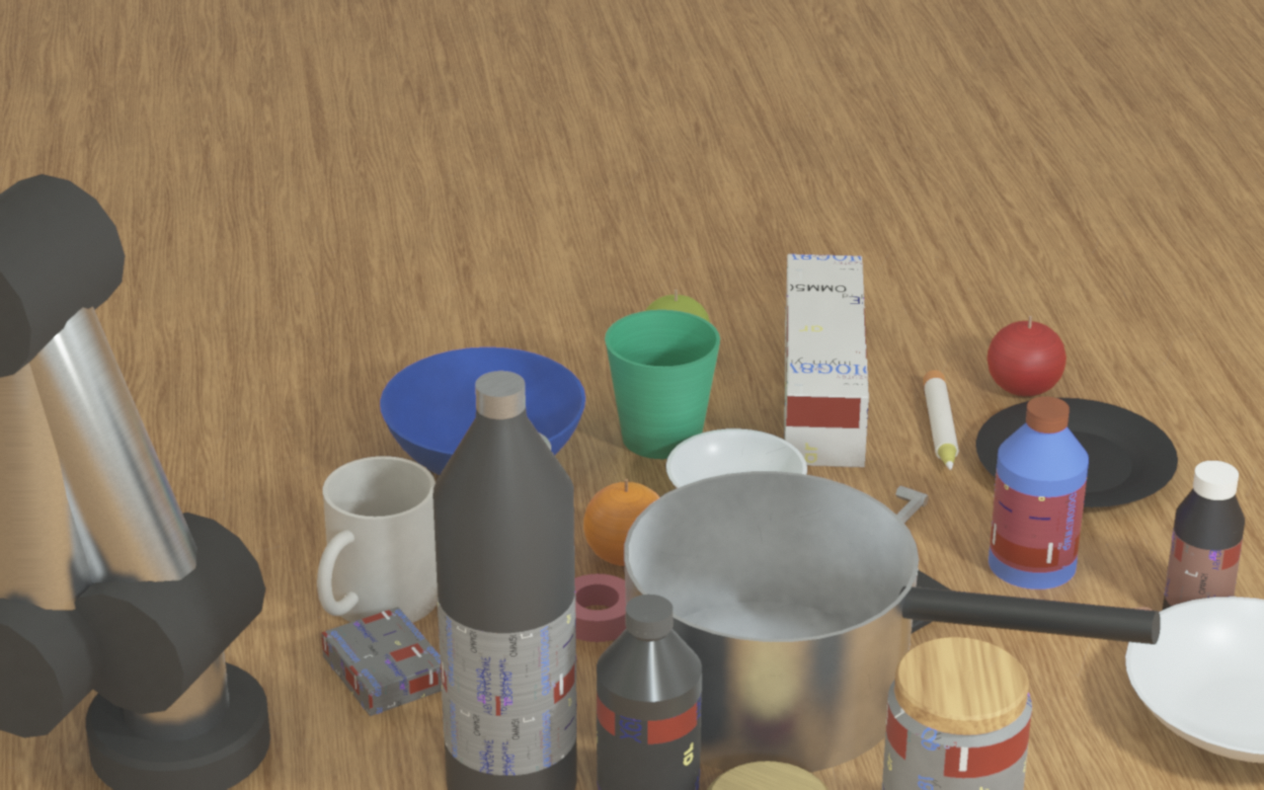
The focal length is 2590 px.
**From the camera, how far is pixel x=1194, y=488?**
The depth is 184 centimeters.

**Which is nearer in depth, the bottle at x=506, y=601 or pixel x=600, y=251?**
Should be the bottle at x=506, y=601.

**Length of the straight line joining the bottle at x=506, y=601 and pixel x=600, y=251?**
80 centimeters

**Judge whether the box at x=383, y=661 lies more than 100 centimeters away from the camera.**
yes

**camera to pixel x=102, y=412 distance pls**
Around 162 centimeters.

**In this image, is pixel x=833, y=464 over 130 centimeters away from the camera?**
yes

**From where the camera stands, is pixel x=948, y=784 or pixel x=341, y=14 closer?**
Pixel x=948, y=784 is in front.

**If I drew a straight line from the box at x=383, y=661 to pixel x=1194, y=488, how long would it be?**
58 centimeters or so.

